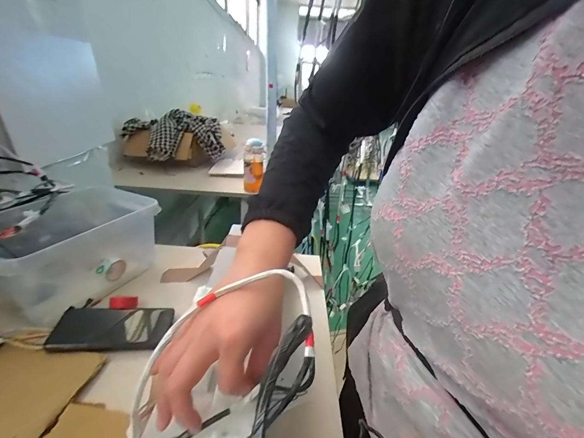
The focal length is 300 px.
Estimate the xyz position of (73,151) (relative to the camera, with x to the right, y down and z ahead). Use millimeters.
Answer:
(-1481, -457, 2010)

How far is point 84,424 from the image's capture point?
1.132 feet

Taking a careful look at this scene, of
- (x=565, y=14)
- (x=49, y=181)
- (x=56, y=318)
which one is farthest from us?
(x=49, y=181)

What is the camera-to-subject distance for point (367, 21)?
0.869ft

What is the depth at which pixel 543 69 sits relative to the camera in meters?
0.142

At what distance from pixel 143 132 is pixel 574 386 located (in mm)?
1662

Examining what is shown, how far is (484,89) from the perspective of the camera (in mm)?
170

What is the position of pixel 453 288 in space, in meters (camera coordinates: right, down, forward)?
(0.100, 0.043, 0.184)

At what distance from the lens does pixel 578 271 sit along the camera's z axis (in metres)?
0.137

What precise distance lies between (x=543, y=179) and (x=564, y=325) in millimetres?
70

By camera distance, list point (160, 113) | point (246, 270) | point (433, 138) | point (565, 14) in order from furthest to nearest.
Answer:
point (160, 113), point (246, 270), point (433, 138), point (565, 14)

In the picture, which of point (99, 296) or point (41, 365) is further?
point (99, 296)

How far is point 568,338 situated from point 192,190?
118.6cm

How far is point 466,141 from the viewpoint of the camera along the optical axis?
7.01 inches

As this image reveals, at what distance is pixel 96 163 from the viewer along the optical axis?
3.391 feet

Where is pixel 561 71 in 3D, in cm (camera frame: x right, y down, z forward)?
(12.5, -6.8, 13.7)

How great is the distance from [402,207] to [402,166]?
0.098 feet

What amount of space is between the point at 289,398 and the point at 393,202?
162mm

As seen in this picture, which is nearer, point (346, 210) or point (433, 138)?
point (433, 138)

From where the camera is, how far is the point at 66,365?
0.424m

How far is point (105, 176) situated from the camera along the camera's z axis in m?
1.133

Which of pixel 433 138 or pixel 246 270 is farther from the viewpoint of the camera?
pixel 246 270

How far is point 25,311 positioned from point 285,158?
51.4 cm
